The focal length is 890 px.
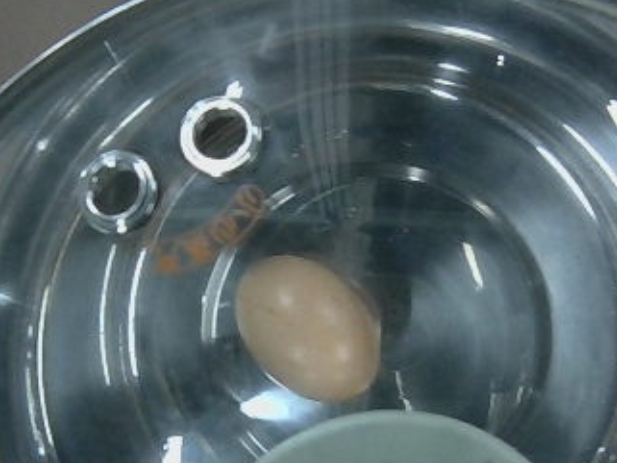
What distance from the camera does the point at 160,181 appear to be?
262mm

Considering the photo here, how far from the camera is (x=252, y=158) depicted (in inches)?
10.85

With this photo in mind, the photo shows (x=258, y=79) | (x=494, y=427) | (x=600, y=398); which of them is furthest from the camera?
(x=494, y=427)

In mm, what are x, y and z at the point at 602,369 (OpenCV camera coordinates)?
(97, 46, 292)

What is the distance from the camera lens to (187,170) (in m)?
0.264

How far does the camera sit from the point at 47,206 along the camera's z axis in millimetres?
243

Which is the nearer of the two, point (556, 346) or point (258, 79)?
point (258, 79)

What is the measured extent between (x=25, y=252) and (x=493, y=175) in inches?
5.70

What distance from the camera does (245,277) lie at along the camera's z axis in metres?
0.311

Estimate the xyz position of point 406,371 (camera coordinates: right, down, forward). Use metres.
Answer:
(0.035, 0.050, 0.315)

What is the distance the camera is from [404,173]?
0.970 feet

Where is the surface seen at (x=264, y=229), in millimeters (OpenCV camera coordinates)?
(-15, -1, 306)

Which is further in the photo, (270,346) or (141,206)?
(270,346)

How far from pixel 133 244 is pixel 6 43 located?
0.161 meters

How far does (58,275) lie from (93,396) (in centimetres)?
4.8

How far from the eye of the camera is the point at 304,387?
311 mm

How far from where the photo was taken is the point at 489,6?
21.5 cm

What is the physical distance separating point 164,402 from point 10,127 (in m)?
0.126

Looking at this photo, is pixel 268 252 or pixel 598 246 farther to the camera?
pixel 268 252

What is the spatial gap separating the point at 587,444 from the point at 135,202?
168 millimetres

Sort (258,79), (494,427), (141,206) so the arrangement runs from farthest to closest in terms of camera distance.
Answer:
(494,427)
(141,206)
(258,79)

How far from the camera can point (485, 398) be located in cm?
31.3

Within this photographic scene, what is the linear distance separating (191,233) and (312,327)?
53 millimetres
